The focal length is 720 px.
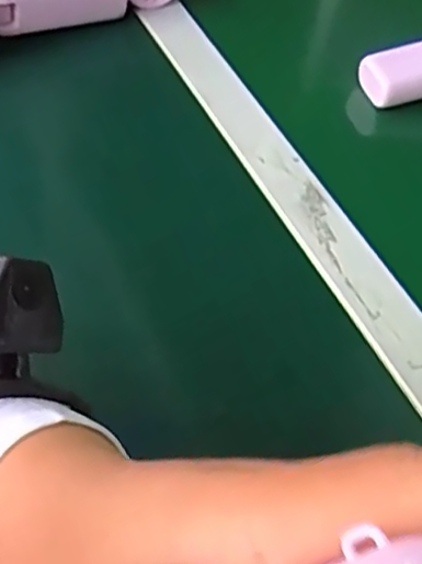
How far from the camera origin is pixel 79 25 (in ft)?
1.86

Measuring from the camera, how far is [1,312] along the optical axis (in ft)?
0.65

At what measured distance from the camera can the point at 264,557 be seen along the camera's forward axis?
126 mm

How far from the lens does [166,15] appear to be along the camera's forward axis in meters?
0.59

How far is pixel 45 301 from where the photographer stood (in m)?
0.21

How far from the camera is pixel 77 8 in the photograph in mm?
549

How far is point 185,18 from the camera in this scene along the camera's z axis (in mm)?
598

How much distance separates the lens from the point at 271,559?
12.5 centimetres
